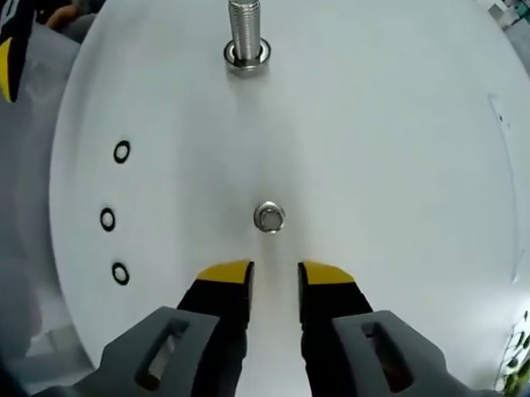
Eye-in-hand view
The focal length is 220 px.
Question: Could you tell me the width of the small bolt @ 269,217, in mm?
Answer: ~20 mm

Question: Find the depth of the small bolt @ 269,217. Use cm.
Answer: ~13.6 cm

